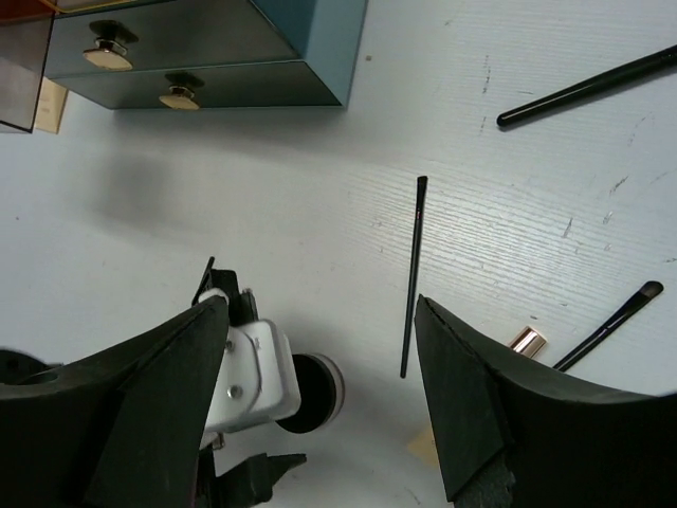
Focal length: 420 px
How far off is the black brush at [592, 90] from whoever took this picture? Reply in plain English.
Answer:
Around 0.294 metres.
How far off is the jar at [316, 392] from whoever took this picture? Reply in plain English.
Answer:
The jar at [316, 392] sits about 0.328 metres away.
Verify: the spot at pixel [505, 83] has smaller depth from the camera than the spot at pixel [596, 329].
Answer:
No.
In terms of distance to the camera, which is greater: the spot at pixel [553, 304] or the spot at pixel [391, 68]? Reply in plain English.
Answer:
The spot at pixel [391, 68], by depth.
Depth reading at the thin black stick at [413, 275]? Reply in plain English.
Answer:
0.334 metres from the camera.
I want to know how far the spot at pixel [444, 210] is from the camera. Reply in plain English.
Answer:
Somewhere near 0.333 metres.
